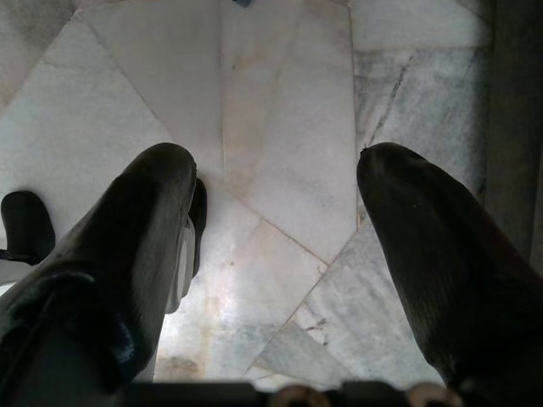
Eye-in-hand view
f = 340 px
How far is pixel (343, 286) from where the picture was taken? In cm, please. 66.4cm.
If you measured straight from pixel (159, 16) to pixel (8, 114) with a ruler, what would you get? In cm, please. 31.2cm.
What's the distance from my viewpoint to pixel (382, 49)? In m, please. 0.626m.
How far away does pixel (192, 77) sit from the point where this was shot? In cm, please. 60.4cm.
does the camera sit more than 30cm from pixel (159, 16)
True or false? True.
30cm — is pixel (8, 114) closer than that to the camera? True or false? False.
